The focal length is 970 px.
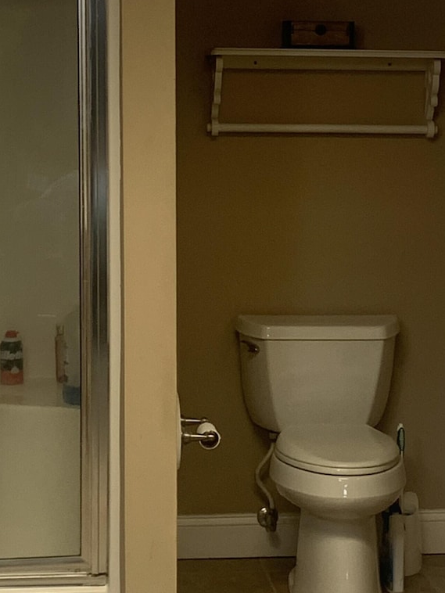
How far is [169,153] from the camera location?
1991mm

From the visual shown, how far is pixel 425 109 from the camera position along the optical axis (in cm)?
305

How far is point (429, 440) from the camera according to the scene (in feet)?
10.4

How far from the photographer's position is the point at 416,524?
3.01 meters

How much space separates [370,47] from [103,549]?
1757 mm

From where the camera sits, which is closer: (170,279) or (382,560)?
(170,279)

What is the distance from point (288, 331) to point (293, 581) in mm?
735

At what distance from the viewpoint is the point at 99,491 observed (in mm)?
2186

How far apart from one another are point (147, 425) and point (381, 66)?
4.96 ft

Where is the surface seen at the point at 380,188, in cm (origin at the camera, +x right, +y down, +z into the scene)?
(50, -34, 308)

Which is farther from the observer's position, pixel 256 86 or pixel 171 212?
pixel 256 86

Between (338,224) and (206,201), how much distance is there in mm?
428

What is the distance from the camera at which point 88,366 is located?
7.11 ft

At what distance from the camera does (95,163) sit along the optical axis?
6.96 ft

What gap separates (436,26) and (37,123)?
1.42 meters

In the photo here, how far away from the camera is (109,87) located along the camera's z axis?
6.84 ft

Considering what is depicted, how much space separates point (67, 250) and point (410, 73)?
4.48ft

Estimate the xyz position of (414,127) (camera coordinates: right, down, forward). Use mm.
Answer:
(600, -530, 3033)

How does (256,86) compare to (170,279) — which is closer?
(170,279)

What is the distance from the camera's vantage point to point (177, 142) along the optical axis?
9.85 ft

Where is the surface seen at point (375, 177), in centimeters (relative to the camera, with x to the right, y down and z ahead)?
(48, -38, 308)
